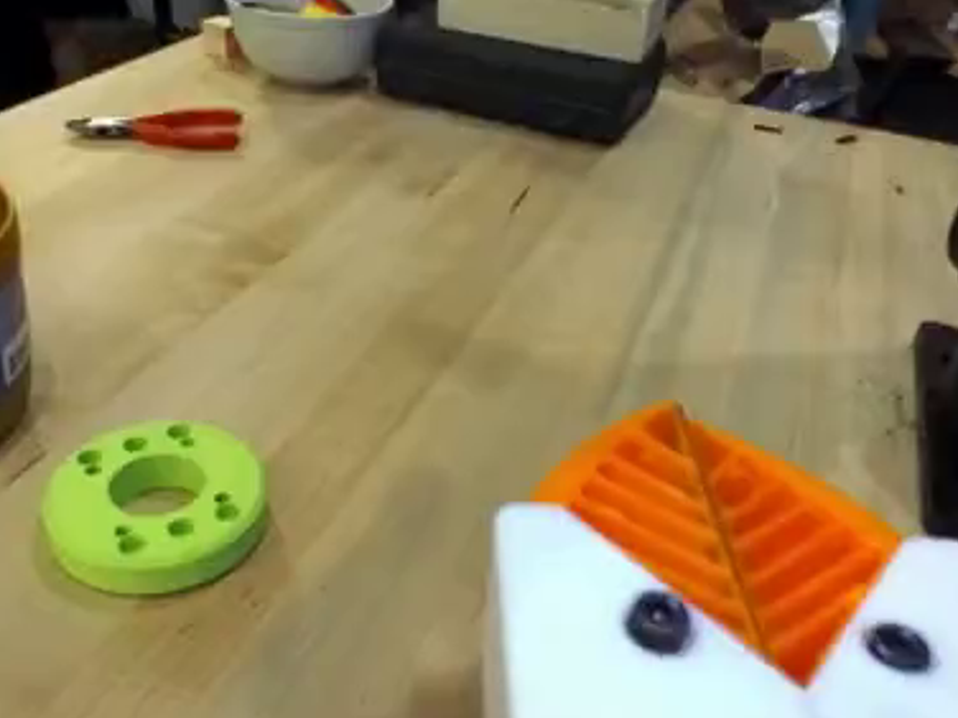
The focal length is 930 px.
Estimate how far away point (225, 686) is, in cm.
33.0
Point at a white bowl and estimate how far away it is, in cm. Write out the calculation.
Pixel: (309, 26)
Edges: (234, 32), (379, 28)
Size in the image = √((379 − 234)² + (32 − 28)²) = 145 px
Real size ≈ 12.6 cm
Distance from the camera = focal length × real size ÷ size in the image = 930 × 12.6 ÷ 145 = 80.8 cm
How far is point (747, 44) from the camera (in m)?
1.499
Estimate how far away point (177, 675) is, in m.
0.331
